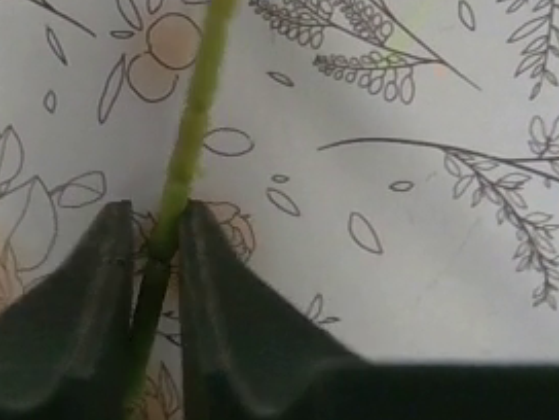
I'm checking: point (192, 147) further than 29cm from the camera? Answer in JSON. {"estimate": false}
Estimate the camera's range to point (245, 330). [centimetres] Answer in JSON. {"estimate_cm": 8.9}
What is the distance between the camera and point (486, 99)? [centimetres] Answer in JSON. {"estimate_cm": 15.5}
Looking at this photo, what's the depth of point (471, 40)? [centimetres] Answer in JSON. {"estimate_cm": 15.3}
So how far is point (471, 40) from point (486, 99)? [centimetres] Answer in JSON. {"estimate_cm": 1.1}
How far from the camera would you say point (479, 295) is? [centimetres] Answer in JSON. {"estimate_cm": 16.0}
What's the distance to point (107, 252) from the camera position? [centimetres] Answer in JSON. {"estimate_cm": 11.7}
